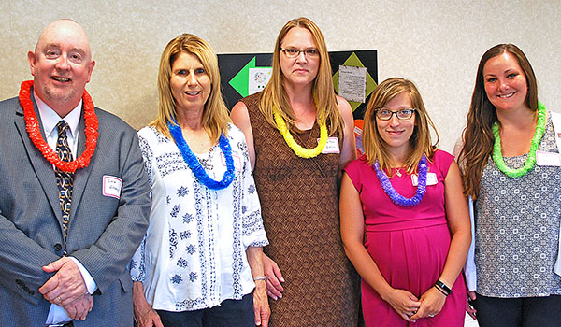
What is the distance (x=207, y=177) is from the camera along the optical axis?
6.68 ft

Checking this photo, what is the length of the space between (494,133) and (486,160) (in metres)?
0.16

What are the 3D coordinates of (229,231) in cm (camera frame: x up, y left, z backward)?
(-29, 22, -210)

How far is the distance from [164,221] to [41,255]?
48cm

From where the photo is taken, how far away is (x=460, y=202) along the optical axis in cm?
234

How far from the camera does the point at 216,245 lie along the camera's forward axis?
2.06m

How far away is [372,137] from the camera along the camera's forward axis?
2420 millimetres

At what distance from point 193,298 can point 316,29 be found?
139 centimetres

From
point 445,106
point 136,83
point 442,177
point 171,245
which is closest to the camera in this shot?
point 171,245

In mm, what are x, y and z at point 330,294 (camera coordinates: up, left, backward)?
(-638, -243, -2404)

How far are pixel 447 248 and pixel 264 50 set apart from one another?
1.80 m

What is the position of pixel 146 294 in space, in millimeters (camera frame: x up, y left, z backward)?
(-537, 548, -2023)

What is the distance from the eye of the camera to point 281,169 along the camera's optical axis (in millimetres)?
2383

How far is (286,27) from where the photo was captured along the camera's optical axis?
96.7 inches

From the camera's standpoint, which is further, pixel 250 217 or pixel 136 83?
pixel 136 83

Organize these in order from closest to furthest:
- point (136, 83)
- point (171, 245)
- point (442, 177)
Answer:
point (171, 245), point (442, 177), point (136, 83)

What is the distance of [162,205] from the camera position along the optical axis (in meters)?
2.02

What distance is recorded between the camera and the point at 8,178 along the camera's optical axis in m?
1.69

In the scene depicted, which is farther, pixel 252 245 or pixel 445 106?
pixel 445 106

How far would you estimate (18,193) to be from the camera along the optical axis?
1697mm

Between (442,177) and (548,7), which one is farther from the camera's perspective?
(548,7)

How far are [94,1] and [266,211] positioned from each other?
1.70 meters

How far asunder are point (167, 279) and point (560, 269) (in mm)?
1693
